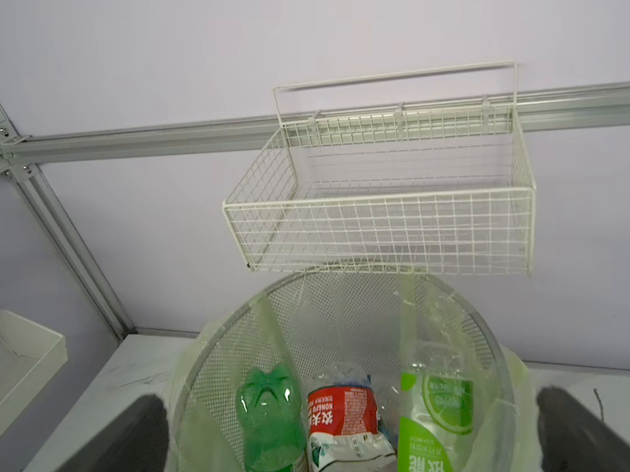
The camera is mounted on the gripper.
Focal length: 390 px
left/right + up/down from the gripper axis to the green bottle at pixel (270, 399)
left: 6.8 cm; down: 23.8 cm

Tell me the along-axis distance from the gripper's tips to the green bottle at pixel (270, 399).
17.8 cm

